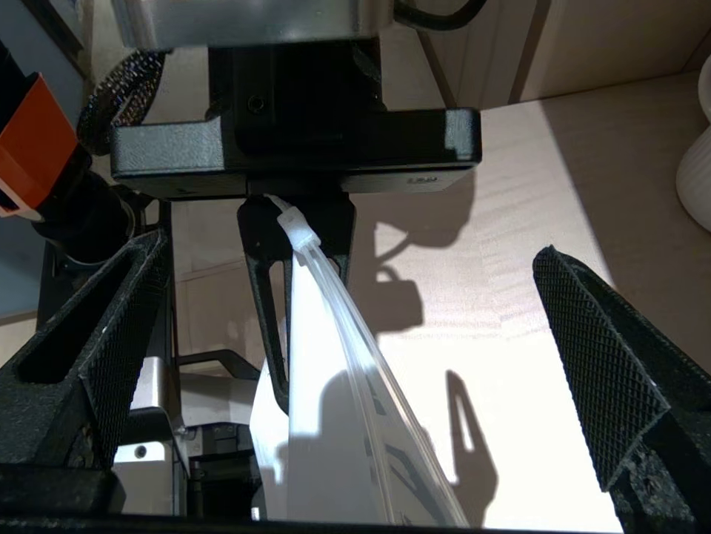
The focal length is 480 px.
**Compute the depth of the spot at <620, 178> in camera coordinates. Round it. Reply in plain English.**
14 inches or so.

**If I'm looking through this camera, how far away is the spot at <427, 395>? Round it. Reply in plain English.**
That's 12 inches.

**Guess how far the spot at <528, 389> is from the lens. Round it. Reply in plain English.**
Roughly 12 inches from the viewpoint.

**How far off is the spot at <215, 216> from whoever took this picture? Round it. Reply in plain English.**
Maybe 50 inches.

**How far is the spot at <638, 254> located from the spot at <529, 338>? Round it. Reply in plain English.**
Around 4 inches, point to point.

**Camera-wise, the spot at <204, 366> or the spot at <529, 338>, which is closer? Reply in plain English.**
The spot at <529, 338>, by the look of it.

